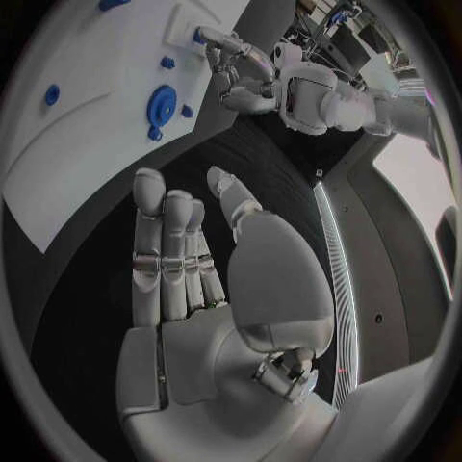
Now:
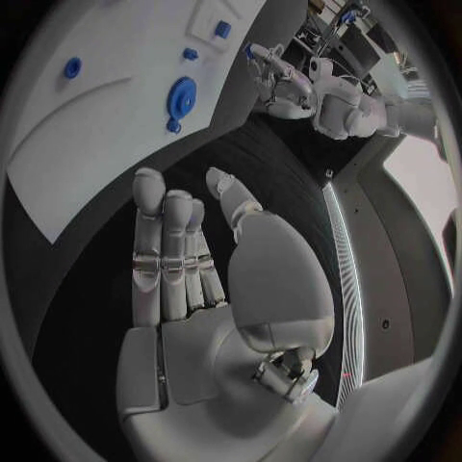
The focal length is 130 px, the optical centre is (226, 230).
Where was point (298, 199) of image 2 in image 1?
[288, 199]
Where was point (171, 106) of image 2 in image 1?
[151, 115]
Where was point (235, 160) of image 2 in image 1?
[224, 162]
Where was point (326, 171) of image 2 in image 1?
[317, 171]
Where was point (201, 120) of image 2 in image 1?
[183, 126]
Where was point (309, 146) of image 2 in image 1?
[299, 147]
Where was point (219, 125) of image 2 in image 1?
[204, 129]
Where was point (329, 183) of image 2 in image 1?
[320, 182]
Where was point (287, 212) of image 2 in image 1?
[277, 212]
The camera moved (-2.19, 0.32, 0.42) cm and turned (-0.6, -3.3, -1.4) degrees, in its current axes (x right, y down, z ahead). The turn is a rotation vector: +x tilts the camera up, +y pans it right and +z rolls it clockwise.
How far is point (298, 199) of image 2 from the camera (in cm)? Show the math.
Same point in image 1: (288, 199)
Lens distortion: too large to triangulate
Estimated depth ≈ 147.4 cm
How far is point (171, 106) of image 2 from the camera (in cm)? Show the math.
Same point in image 1: (151, 115)
Lens distortion: too large to triangulate
Estimated depth ≈ 15.0 cm
